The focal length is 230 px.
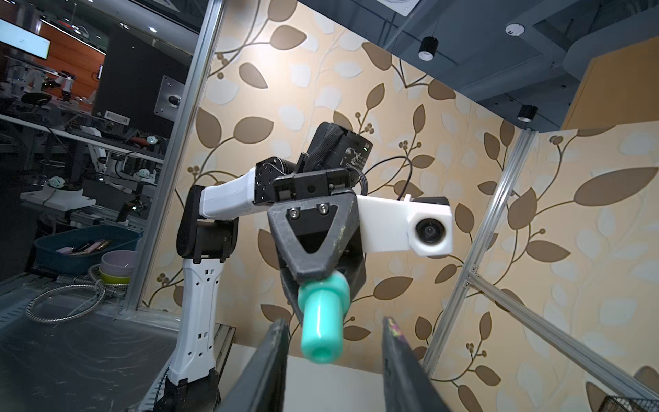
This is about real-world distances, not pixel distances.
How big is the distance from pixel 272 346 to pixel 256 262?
0.733 meters

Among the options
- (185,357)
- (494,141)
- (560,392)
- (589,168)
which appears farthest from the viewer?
(494,141)

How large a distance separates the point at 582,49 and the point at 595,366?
7.778ft

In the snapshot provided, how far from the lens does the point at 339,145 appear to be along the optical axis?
25.5cm

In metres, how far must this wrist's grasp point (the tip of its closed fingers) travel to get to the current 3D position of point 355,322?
0.818

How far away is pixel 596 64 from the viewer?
1.626 m

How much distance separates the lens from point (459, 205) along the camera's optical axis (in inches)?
32.73

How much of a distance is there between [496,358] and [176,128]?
3.619 feet

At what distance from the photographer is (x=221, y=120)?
2.197ft

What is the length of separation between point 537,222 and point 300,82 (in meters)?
0.815

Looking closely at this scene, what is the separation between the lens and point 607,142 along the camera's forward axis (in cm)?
59.9

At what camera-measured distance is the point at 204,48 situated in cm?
61.4

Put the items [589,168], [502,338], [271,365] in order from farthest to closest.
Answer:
[502,338] → [589,168] → [271,365]

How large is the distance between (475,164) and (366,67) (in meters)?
0.492

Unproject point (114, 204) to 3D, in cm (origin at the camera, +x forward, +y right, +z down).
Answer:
(115.7, -110.9, 1.1)

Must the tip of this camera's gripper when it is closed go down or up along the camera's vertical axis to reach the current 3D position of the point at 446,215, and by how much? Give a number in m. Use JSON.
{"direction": "up", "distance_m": 0.041}

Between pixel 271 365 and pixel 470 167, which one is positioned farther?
pixel 470 167

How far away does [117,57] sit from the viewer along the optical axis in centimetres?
61.7

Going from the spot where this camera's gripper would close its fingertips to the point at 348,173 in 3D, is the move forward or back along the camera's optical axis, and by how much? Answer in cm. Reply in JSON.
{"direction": "forward", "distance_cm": 10.9}

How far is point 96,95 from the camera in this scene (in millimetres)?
608

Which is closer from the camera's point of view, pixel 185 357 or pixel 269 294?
pixel 185 357

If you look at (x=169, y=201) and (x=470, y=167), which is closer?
(x=169, y=201)

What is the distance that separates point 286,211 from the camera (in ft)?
0.564

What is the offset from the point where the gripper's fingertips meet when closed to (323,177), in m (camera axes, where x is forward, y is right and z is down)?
(0.099, -0.010, -0.070)

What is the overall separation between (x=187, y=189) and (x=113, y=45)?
384 mm

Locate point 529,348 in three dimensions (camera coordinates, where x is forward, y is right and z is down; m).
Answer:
(0.614, 0.518, 0.365)

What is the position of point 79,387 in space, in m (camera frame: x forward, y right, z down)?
(0.479, -0.529, 0.358)
